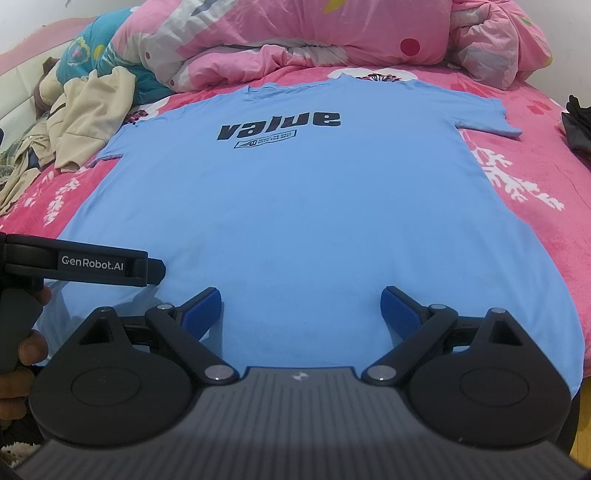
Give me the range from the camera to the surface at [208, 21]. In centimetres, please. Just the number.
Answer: 47.5
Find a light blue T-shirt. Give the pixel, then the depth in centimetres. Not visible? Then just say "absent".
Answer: [295, 206], 21.1 centimeters
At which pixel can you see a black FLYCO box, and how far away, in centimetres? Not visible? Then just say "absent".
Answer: absent
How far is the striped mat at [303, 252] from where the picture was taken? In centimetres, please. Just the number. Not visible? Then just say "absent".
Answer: absent
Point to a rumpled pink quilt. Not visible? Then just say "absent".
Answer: [314, 37]
